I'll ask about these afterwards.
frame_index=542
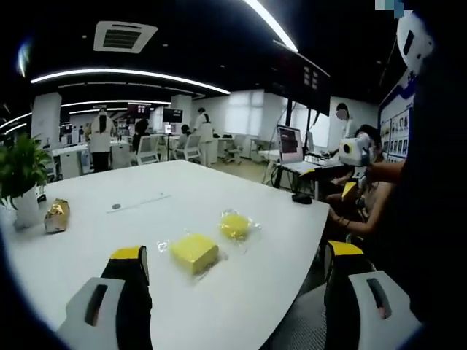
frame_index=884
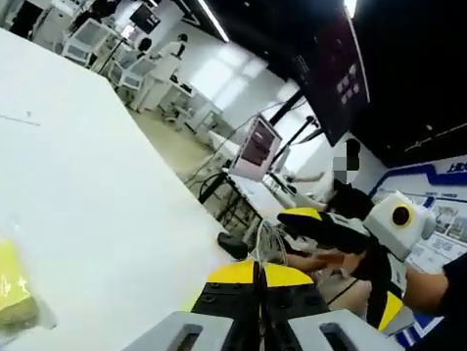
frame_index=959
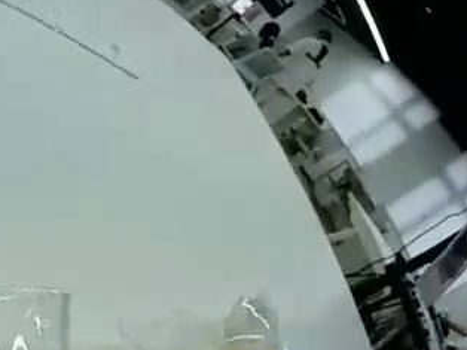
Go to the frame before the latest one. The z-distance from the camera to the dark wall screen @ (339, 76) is 66.7 cm.
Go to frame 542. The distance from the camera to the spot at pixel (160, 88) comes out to 503.6 cm.
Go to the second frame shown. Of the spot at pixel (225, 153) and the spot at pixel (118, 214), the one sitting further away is the spot at pixel (225, 153).
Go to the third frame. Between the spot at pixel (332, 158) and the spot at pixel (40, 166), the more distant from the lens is the spot at pixel (332, 158).
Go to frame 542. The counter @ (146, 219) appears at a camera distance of 41.7 cm.
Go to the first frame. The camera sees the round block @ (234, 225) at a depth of 39.6 cm.
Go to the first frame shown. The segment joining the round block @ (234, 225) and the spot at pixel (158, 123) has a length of 713.6 cm.
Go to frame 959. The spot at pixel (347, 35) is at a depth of 556.6 cm.
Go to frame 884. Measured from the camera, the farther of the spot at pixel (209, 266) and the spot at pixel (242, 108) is the spot at pixel (242, 108).
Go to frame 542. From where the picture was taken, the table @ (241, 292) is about 23.0 cm away.
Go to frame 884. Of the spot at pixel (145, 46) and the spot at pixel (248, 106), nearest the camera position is the spot at pixel (145, 46).
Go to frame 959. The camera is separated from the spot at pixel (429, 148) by 418.1 cm.
